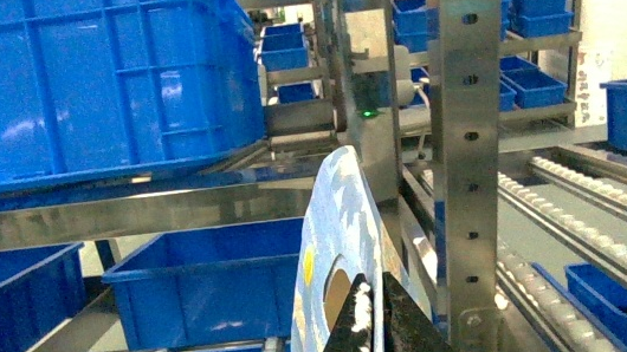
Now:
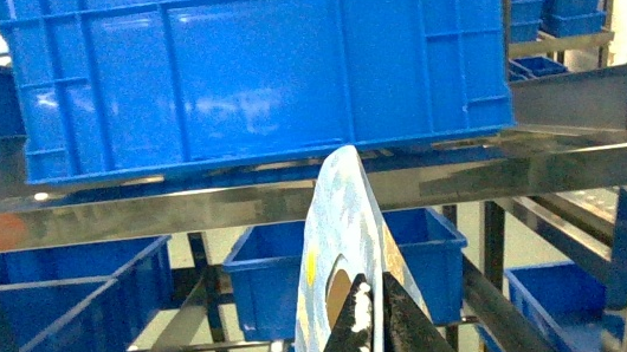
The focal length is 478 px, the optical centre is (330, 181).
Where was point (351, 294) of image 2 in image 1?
on the gripper
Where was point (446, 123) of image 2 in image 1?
[149, 156]
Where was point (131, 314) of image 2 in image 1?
[22, 324]
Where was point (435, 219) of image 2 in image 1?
hidden
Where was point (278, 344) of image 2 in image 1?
out of view
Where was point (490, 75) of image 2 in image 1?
[190, 109]
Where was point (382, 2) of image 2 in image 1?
[73, 40]
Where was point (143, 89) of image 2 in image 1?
out of view
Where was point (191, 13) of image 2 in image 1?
out of view
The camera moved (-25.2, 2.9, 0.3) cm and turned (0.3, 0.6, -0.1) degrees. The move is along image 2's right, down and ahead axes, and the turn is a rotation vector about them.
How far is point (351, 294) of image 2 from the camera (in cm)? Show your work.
Same point in image 1: it moves with the camera, so can't triangulate
Estimated depth ≈ 8.7 cm
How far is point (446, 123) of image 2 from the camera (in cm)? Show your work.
Same point in image 1: (149, 156)
Lens distortion: small
Corrected for the turn = (149, 156) rotated by (-0.3, -0.6, 0.1) degrees = (143, 158)
Parallax in x = 143 - 446 = -303 px
Pixels from centre = 143 - 330 = -187 px
Depth = (focal length × move right - pixels from centre × move ahead) / parallax = (478 × (-25.2) - (-187) × 0.3) / (-303) = (-12045.6 - (-56.1)) / (-303) = -11989.5 / (-303) = 39.6 cm
